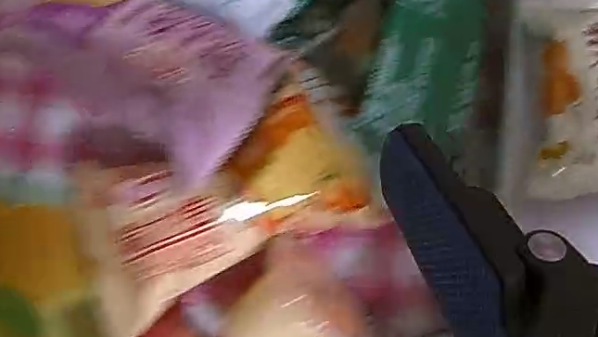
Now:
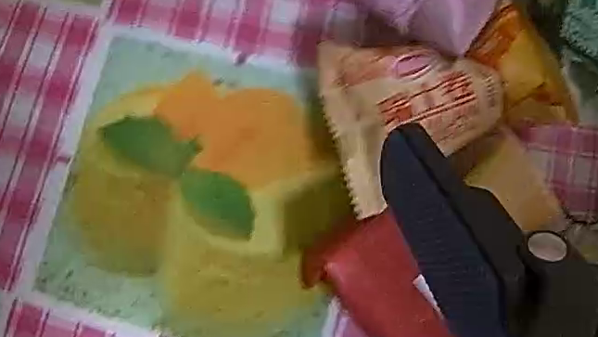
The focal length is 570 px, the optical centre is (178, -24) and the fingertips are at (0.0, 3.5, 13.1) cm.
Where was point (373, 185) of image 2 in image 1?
[125, 310]
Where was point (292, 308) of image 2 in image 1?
out of view
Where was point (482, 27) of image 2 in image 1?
[245, 133]
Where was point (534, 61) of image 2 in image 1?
[309, 167]
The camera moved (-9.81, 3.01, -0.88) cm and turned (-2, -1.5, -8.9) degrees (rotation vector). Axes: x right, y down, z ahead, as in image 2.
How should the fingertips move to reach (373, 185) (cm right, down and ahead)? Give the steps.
Same point in image 1: (125, 310)
Lens distortion: too large to triangulate
Depth by eye ≈ 18.1 cm
Right of the camera ≈ 6.8 cm
Down from the camera ≈ 7.3 cm
Offset = (right, down, depth) - fingertips = (6.8, 7.3, 18.1) - (0.0, 3.5, 13.1) = (6.8, 3.8, 5.0) cm
Between the fingers? no
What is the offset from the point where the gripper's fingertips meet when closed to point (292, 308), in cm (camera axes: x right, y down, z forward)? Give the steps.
Same point in image 1: out of view, so can't triangulate
Depth by eye ≈ 18.7 cm
Right of the camera ≈ 4.3 cm
Down from the camera ≈ 12.6 cm
Offset = (right, down, depth) - fingertips = (4.3, 12.6, 18.7) - (0.0, 3.5, 13.1) = (4.3, 9.1, 5.6) cm
Between the fingers? no
